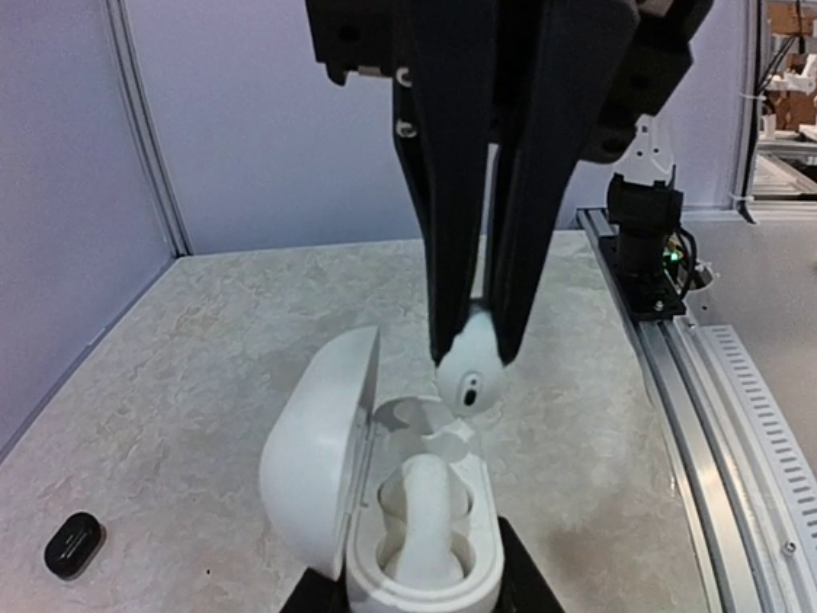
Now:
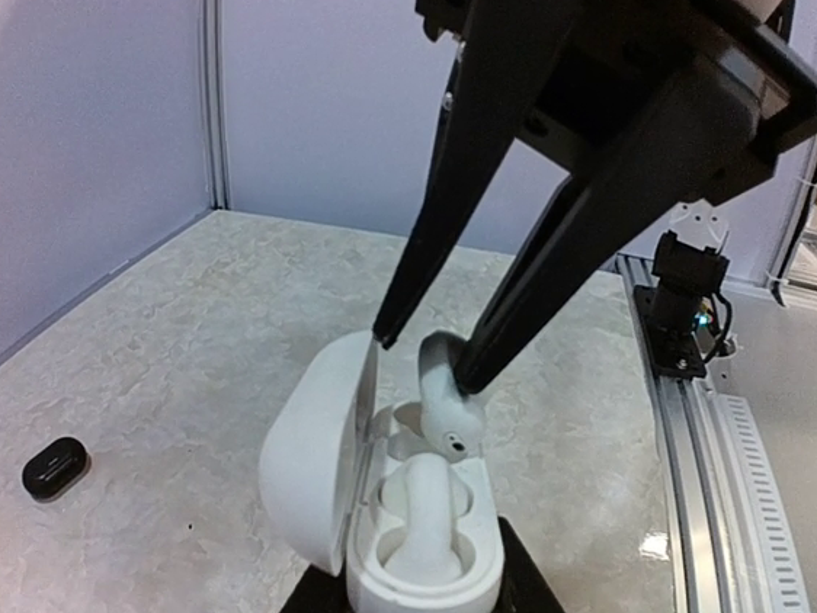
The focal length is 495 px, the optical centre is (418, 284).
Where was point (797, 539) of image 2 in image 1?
[809, 456]
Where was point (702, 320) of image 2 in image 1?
[673, 256]
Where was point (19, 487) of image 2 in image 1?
[45, 570]
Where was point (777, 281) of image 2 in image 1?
[742, 199]
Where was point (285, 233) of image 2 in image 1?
[248, 265]
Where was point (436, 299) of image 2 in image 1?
[404, 297]
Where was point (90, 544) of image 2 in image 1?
[121, 608]
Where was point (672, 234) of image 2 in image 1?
[618, 177]
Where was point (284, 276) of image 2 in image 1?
[253, 309]
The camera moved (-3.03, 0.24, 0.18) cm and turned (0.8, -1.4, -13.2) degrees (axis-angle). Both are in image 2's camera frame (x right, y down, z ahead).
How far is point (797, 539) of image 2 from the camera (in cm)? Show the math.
In image 1: (809, 456)
Lens distortion: too large to triangulate
Estimated depth ≈ 30.7 cm
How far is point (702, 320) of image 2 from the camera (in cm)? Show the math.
In image 1: (673, 256)
Lens distortion: too large to triangulate
Estimated depth ≈ 59.3 cm
